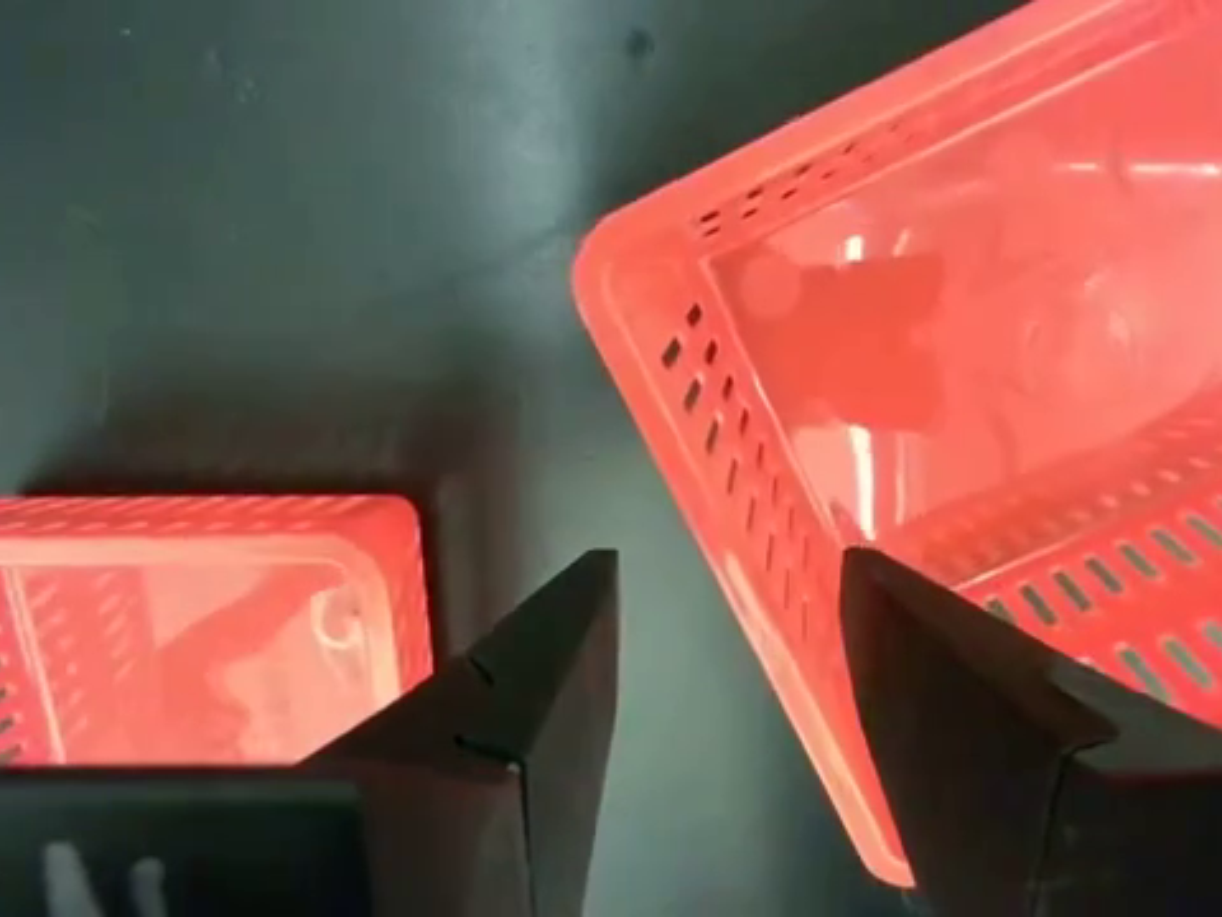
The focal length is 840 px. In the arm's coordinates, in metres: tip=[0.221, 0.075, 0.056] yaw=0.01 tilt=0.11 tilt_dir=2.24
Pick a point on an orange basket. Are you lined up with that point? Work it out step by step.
Orange basket: pixel (1042, 332)
Where the gripper would land: (751, 483)
Offset right in the picture ≈ 0.056 m
Offset up in the picture ≈ 0.026 m
Picture right, in the arm's axes = (cos(yaw), sin(yaw)) = (cos(0.01), sin(0.01)) = (1.000, 0.010)
Picture up, in the arm's axes = (-sin(yaw), cos(yaw)) = (-0.010, 1.000)
Move = offset right × picture right + offset up × picture up = 0.056 × (1.000, 0.010) + 0.026 × (-0.010, 1.000) = (0.056, 0.027) m
Target = tip + move = (0.221, 0.075) + (0.056, 0.027) = (0.277, 0.102) m
Length of the move = √(0.056² + 0.027²) = 0.062 m
Lined up (within 0.02 m)? 0.062 ≥ 0.02, so no
